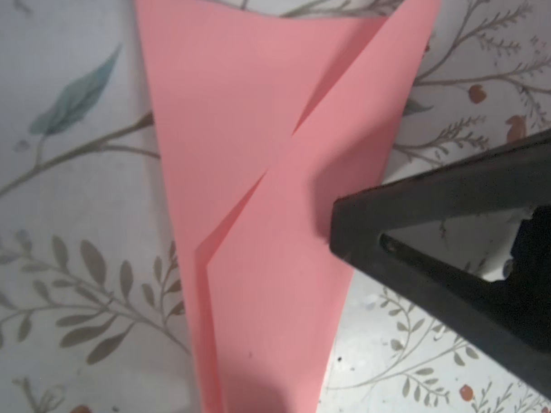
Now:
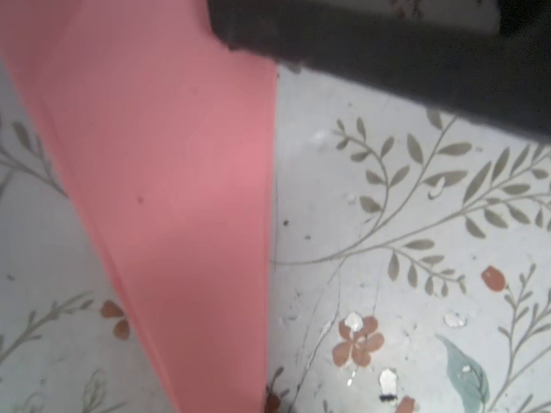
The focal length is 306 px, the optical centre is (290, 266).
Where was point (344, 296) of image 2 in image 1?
[371, 410]
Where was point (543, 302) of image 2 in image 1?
[493, 407]
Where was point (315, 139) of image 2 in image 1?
[367, 300]
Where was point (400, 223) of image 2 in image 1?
[414, 357]
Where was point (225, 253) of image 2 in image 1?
[293, 383]
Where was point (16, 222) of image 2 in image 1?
[130, 363]
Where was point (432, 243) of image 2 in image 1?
[432, 370]
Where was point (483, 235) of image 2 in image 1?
[463, 364]
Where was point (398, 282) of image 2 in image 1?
[408, 398]
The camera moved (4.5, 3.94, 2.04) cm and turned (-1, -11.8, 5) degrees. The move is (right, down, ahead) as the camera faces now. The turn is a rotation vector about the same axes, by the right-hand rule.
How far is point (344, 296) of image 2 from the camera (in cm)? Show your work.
Match in image 1: (371, 410)
Lens distortion: small, but non-square pixels can throw off triangulation
Estimated depth ~ 9.3 cm
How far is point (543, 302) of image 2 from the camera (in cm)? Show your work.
Match in image 1: (493, 407)
Lens distortion: small, but non-square pixels can throw off triangulation
Estimated depth ~ 10.2 cm
